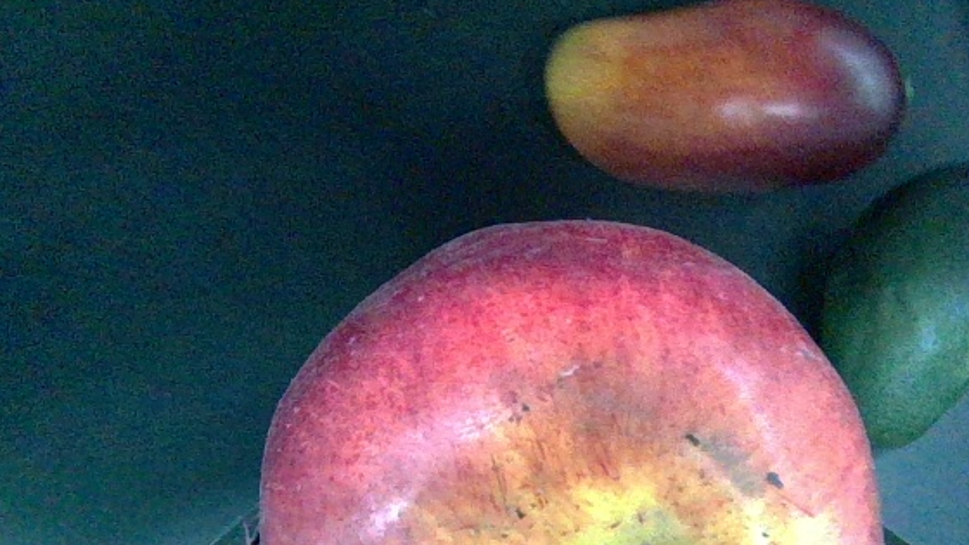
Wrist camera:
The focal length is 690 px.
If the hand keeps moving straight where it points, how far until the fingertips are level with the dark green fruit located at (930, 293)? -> In the gripper's forward direction, the gap from the tips to the dark green fruit located at (930, 293) measures 12.0 centimetres.
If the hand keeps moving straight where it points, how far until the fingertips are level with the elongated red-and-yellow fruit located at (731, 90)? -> In the gripper's forward direction, the gap from the tips to the elongated red-and-yellow fruit located at (731, 90) measures 15.9 centimetres.
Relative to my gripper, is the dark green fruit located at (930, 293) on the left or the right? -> Relative to the end effector, the dark green fruit located at (930, 293) falls on the right.
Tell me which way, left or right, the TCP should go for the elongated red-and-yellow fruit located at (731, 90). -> To center on the elongated red-and-yellow fruit located at (731, 90), the arm must translate right.
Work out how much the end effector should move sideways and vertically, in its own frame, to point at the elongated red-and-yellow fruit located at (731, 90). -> To center the elongated red-and-yellow fruit located at (731, 90) on the tool axis, the gripper moves 6.7 centimetres to the right and 3.5 centimetres up.
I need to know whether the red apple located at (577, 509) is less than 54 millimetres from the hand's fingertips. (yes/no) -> yes
